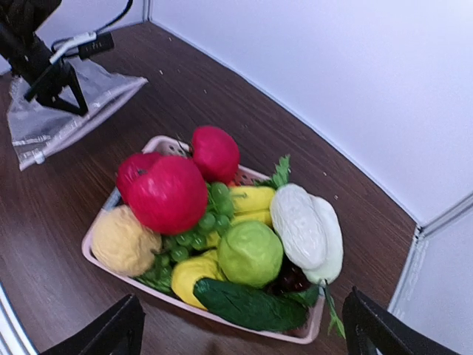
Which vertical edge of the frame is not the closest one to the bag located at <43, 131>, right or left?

right

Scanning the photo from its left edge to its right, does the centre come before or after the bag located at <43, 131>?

after

